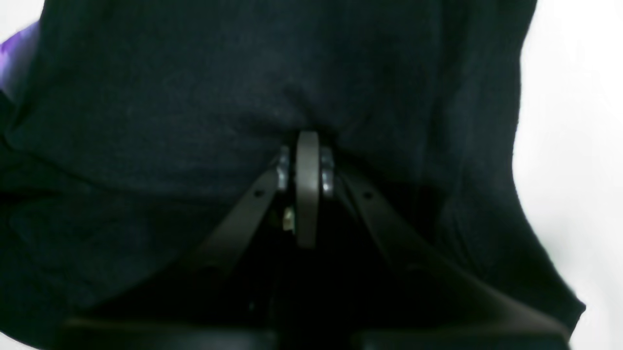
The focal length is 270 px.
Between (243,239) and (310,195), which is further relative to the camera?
(310,195)

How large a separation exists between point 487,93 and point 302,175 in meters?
0.079

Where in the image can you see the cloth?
(307, 78)

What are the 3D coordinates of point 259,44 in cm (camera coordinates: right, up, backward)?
(-2.3, 5.7, -11.5)

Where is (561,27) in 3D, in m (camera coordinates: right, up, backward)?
(0.092, 0.055, -0.097)

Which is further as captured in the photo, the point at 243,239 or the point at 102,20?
the point at 102,20

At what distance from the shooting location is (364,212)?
0.248ft

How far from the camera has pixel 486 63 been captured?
103 mm

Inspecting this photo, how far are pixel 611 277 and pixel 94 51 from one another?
0.243 meters

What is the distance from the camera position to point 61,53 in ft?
0.395

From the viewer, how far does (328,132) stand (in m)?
0.116

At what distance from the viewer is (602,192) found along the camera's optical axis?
0.342ft

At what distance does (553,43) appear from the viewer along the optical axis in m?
0.098

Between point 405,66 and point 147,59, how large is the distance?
0.113 metres

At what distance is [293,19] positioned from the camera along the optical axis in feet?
0.371

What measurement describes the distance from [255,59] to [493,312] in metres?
0.116

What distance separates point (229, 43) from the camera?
116mm
